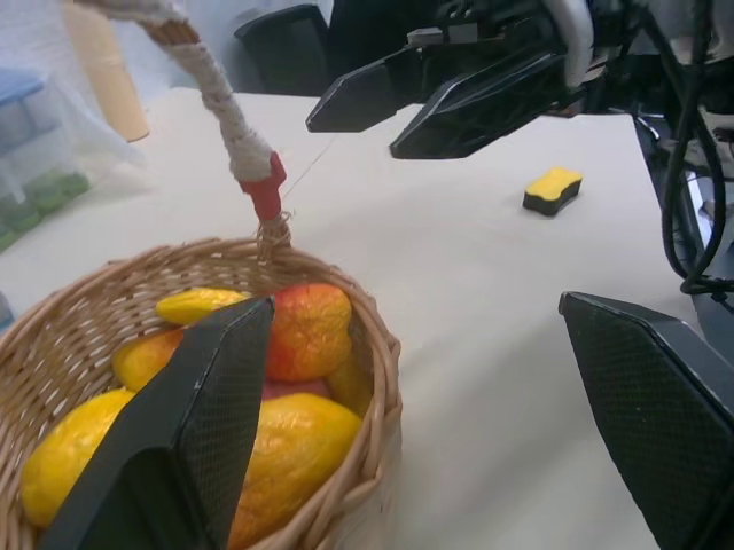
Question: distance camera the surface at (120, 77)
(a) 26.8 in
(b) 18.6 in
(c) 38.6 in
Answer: (a) 26.8 in

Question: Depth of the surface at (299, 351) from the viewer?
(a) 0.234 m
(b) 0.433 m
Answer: (a) 0.234 m

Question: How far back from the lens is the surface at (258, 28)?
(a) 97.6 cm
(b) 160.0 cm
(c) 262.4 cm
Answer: (a) 97.6 cm

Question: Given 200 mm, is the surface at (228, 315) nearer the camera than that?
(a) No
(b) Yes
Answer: (b) Yes

